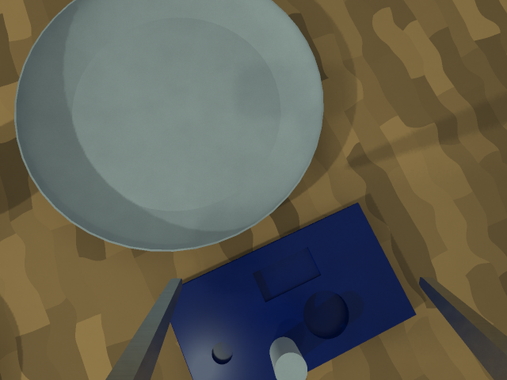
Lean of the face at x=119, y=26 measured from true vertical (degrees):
74
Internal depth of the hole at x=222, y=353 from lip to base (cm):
0.4
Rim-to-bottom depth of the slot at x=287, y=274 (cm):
0.3
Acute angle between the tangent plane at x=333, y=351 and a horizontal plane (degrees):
0
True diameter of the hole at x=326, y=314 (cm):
3.0
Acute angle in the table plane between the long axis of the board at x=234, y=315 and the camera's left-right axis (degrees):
25
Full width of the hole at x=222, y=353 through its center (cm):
1.3
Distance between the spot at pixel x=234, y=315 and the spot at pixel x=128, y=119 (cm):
15.7
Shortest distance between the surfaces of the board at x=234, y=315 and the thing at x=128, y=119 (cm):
1.7
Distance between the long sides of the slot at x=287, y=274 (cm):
2.0
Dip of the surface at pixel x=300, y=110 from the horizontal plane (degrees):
23
